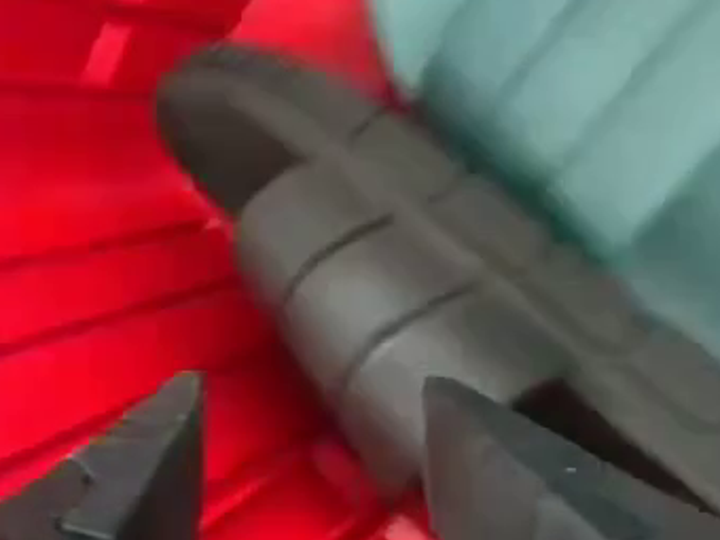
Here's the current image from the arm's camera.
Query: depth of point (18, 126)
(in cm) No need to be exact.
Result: 15 cm
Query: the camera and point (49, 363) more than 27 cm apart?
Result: No
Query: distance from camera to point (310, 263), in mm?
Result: 133 mm
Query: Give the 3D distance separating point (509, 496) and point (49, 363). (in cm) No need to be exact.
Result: 10 cm
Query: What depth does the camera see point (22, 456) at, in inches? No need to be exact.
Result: 5 in
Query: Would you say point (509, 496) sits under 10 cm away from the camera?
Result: Yes
